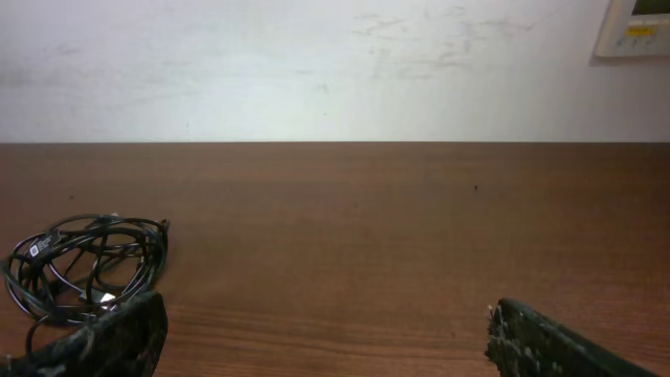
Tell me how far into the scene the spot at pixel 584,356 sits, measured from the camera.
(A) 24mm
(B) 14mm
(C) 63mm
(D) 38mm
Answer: C
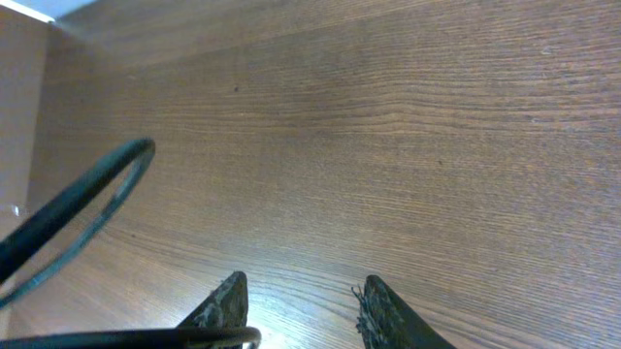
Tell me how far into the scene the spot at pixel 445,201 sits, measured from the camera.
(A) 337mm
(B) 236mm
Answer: B
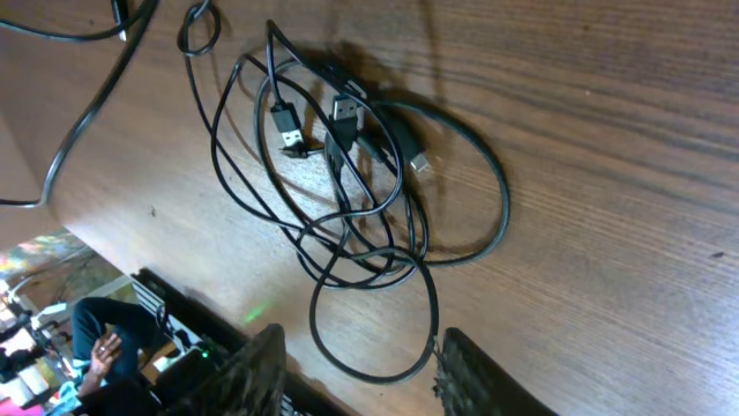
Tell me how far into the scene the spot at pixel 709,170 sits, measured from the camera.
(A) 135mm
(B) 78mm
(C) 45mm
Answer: A
